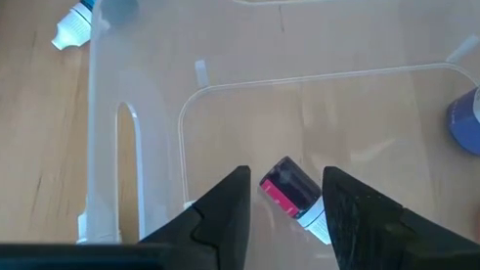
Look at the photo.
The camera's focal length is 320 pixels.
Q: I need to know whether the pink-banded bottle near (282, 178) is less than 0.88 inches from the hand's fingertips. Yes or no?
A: no
